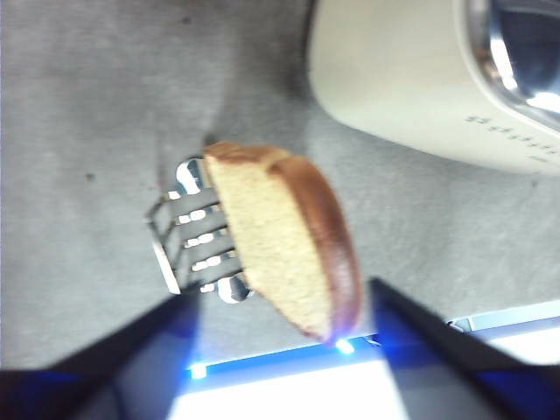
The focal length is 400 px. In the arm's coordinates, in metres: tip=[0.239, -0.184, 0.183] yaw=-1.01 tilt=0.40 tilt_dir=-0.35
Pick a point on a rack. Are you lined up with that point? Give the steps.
Rack: pixel (188, 237)
Going straight down, the gripper lands at: (213, 221)
Offset right in the picture ≈ -0.018 m
Offset up in the picture ≈ -0.011 m
Picture right, in the arm's axes = (cos(yaw), sin(yaw)) = (cos(-1.01), sin(-1.01)) = (0.532, -0.847)
Picture up, in the arm's axes = (-sin(yaw), cos(yaw)) = (0.847, 0.532)
Move = offset right · picture right + offset up · picture up = -0.018 · (0.532, -0.847) + (-0.011) · (0.847, 0.532) = (-0.019, 0.009) m
New position = tip + move = (0.239, -0.184) + (-0.019, 0.009) = (0.220, -0.175) m
Length of the move = √((-0.019)² + 0.009²) = 0.021 m
Lined up (within 0.02 m)? 0.021 ≥ 0.02, so no
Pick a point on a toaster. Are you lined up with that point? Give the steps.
Toaster: pixel (394, 79)
Going straight down, the gripper lands at: (213, 221)
Offset right in the picture ≈ 0.073 m
Offset up in the picture ≈ 0.083 m
Picture right, in the arm's axes = (cos(yaw), sin(yaw)) = (cos(-1.01), sin(-1.01)) = (0.532, -0.847)
Picture up, in the arm's axes = (-sin(yaw), cos(yaw)) = (0.847, 0.532)
Move = offset right · picture right + offset up · picture up = 0.073 · (0.532, -0.847) + 0.083 · (0.847, 0.532) = (0.109, -0.018) m
New position = tip + move = (0.239, -0.184) + (0.109, -0.018) = (0.348, -0.202) m
Length of the move = √(0.109² + (-0.018)²) = 0.110 m
Lined up (within 0.02 m)? 0.110 ≥ 0.02, so no
